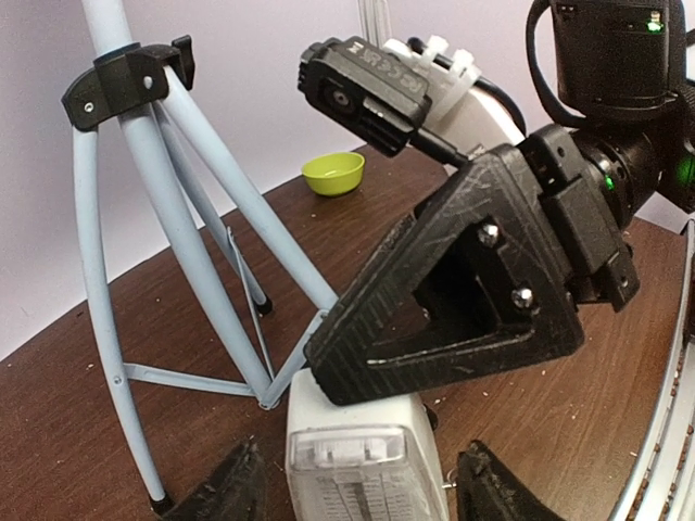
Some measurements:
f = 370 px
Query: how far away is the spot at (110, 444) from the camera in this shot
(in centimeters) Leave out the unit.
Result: 29.7
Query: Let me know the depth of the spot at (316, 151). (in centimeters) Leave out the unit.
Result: 77.5
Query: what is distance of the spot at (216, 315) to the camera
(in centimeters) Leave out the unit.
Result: 22.9
